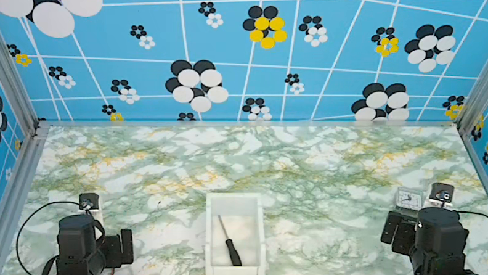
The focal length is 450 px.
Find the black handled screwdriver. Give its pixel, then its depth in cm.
(236, 258), 96.1 cm
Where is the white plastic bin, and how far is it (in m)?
(241, 214), 1.063 m
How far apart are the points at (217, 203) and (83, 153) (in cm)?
40.3
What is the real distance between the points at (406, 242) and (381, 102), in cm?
50.9
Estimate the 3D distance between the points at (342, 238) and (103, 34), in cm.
72.2
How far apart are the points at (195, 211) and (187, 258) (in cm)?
12.1
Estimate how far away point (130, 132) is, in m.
1.22
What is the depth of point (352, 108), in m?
1.23
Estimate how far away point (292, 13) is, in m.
1.02
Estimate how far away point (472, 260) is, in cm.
96.8
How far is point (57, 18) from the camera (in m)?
1.02
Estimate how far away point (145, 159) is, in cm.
114.6
